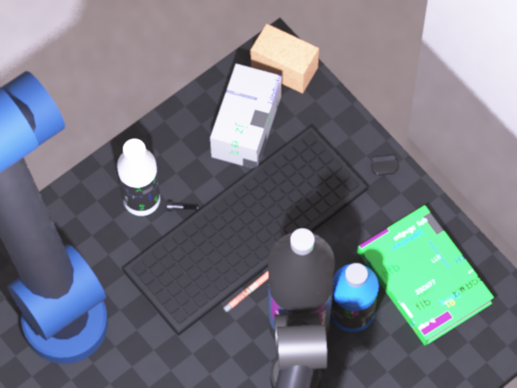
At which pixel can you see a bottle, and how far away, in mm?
(354, 297), 2632 mm

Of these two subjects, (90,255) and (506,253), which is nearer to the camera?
(90,255)

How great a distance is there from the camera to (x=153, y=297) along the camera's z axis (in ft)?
8.99

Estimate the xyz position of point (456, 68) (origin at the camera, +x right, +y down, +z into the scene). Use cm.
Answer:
(35.7, -22.6, 343.5)

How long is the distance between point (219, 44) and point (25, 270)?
4.898ft

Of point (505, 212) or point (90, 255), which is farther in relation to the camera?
point (505, 212)

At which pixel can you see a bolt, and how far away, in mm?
(178, 206), 2801 mm

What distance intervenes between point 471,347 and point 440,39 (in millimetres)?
851

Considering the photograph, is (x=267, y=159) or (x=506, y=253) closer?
(x=267, y=159)

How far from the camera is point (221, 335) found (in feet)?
8.96

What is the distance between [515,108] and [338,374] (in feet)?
2.67

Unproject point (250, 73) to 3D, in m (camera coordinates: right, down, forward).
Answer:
(-0.013, -0.177, 2.825)

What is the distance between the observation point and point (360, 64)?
12.872ft

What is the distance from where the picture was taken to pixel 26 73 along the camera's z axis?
2.53m

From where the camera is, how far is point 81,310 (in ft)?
8.54

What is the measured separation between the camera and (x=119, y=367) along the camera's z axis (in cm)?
271.3

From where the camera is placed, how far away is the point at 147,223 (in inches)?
110.35

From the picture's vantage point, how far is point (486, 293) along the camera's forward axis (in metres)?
2.73

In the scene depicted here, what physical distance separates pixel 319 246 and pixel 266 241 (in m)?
0.29
